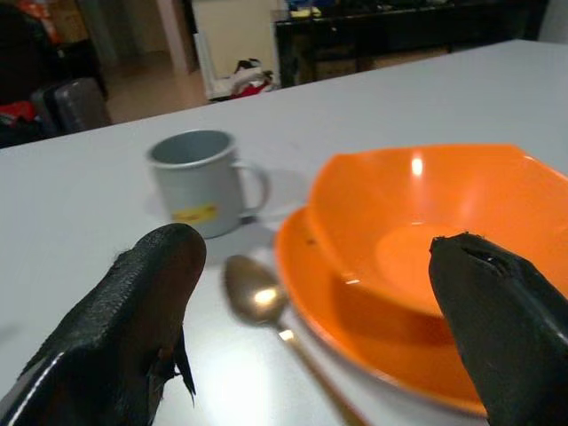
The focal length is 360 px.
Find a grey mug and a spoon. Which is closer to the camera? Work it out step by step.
Grey mug: at (196, 164), depth ≈ 28.1 cm
Spoon: at (257, 297), depth ≈ 24.1 cm
Depths: 24.1 < 28.1
Answer: spoon
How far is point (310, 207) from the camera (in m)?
0.237
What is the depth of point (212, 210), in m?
0.309
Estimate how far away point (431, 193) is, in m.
0.300
